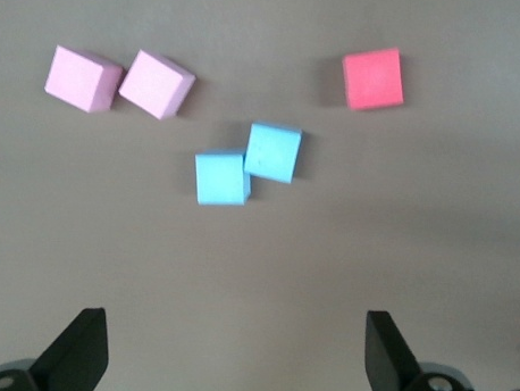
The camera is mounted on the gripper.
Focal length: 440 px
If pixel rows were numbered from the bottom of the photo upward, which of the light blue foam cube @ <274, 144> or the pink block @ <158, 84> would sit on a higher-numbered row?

the pink block

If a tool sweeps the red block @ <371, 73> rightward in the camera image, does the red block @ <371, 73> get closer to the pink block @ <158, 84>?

no

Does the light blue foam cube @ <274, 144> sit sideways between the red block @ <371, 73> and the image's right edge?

no

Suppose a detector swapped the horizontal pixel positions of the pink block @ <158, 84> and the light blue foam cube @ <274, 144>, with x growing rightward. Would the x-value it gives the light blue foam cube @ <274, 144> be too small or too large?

too small

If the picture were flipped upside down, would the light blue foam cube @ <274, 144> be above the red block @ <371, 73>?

yes

